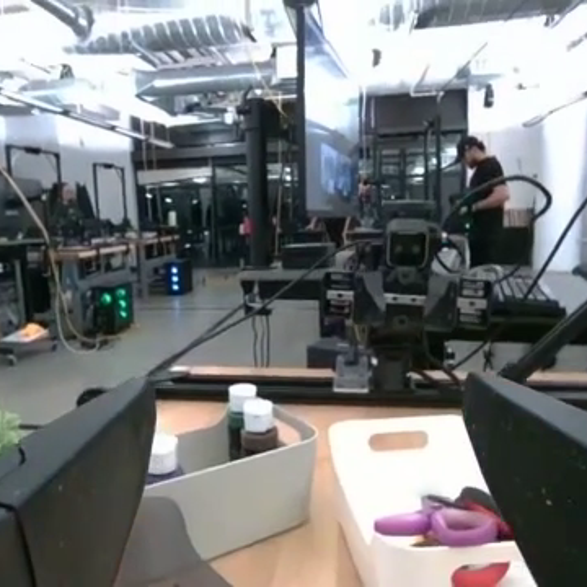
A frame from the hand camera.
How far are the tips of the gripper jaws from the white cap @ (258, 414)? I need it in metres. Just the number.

0.368

